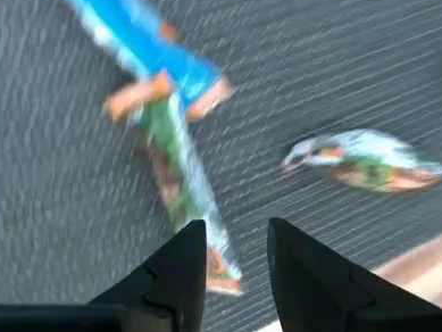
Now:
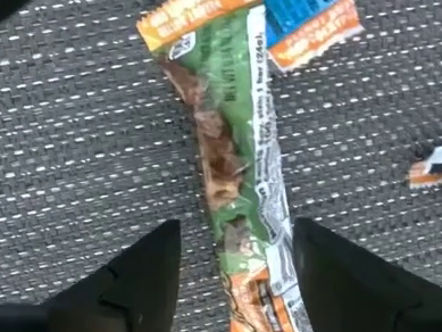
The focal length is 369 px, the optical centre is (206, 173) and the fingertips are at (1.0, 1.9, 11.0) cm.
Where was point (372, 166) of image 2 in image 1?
[258, 162]
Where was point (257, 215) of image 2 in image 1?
[192, 202]
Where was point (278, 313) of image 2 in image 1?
[215, 256]
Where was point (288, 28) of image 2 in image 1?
[193, 98]
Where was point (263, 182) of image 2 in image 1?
[193, 183]
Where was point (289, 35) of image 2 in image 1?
[194, 102]
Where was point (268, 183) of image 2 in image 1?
[196, 183]
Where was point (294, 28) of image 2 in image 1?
[198, 97]
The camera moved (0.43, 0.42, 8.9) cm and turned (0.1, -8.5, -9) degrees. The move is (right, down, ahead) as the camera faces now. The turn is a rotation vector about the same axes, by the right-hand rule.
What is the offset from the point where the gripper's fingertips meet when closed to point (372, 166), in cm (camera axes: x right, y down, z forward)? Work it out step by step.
In image 1: (258, 162)
Lens distortion: small
Corrected for the turn = (258, 162) rotated by (-0.1, 8.5, 9) degrees = (316, 175)
Parallax in x = 316 − 372 = -56 px
Pixels from centre = 316 − 206 = 110 px
Depth = (focal length × move right − pixels from centre × move ahead) ÷ parallax = (369 × 0.43 − 110 × 8.9) ÷ (-56) = (158.67 − 979) ÷ (-56) = -820.33 ÷ (-56) = 14.6 cm
Right of the camera = (x − centre x) × depth ÷ focal length = (372 − 206) × 14.6 ÷ 369 = 6.6 cm
Down from the camera = (y − centre y) × depth ÷ focal length = (166 − 173) × 14.6 ÷ 369 = -0.3 cm
From the fingertips = (right, down, depth) − fingertips = (6.6, -0.3, 14.6) − (1.0, 1.9, 11.0) = (5.6, -2.2, 3.6) cm
If I closed now, would that point be between the fingertips? no
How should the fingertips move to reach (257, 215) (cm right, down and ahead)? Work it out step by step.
In image 1: (192, 202)
Lens distortion: small
Corrected for the turn = (192, 202) rotated by (-0.1, 8.5, 9) degrees = (242, 205)
Parallax in x = 242 − 257 = -15 px
Pixels from centre = 242 − 206 = 36 px
Depth = (focal length × move right − pixels from centre × move ahead) ÷ parallax = (369 × 0.43 − 36 × 8.9) ÷ (-15) = (158.67 − 320.4) ÷ (-15) = -161.73 ÷ (-15) = 10.8 cm
Right of the camera = (x − centre x) × depth ÷ focal length = (257 − 206) × 10.8 ÷ 369 = 1.5 cm
Down from the camera = (y − centre y) × depth ÷ focal length = (215 − 173) × 10.8 ÷ 369 = 1.2 cm
From the fingertips = (right, down, depth) − fingertips = (1.5, 1.2, 10.8) − (1.0, 1.9, 11.0) = (0.5, -0.7, -0.2) cm
If I closed now, would that point be between the fingertips? yes
